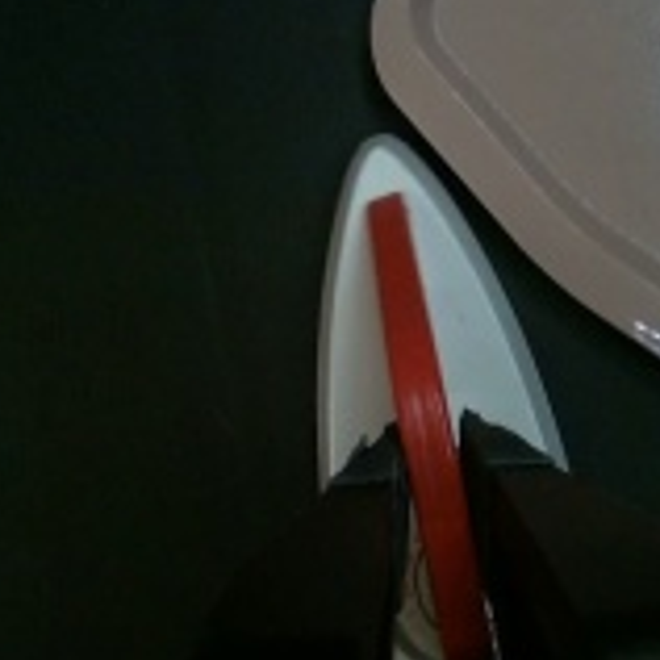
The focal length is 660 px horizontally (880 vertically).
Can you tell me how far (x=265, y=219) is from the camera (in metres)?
0.198

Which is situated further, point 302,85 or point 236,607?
point 302,85

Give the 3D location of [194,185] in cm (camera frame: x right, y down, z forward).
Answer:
(-3.9, -3.2, 20.1)

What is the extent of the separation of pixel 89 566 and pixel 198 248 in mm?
79

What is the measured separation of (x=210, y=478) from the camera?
199 millimetres

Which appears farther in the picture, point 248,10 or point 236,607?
point 248,10

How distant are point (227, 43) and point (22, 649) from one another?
150mm

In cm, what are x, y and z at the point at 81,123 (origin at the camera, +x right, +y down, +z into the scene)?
(-7.3, -4.6, 20.5)

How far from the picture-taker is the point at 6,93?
0.208 meters

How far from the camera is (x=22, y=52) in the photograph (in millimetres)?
208

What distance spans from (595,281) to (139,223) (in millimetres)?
133

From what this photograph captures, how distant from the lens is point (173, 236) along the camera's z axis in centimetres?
20.1

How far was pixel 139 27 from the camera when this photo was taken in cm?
20.4

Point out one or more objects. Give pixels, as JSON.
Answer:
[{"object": "iron", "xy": [474, 352]}]

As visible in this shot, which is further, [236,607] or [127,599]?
[127,599]

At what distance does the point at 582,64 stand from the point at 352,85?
0.067 m

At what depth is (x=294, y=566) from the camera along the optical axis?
8.8 centimetres

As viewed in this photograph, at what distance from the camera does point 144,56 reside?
8.00 inches
